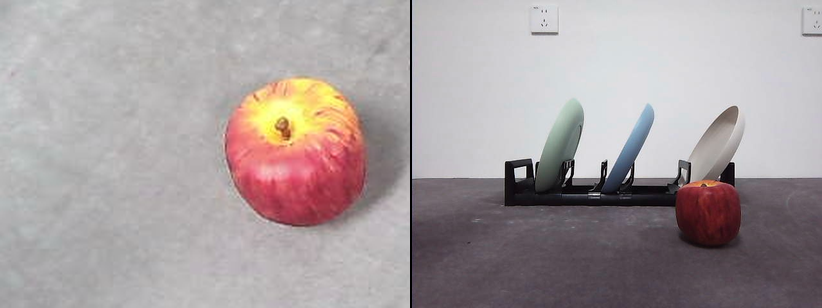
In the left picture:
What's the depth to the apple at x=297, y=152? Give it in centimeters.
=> 33.6cm
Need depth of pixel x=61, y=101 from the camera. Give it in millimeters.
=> 472mm
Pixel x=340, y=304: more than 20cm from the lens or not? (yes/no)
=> yes
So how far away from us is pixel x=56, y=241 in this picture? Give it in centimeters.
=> 42.3cm
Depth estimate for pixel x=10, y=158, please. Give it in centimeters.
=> 46.1cm
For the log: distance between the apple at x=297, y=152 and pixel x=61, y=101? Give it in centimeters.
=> 19.4cm
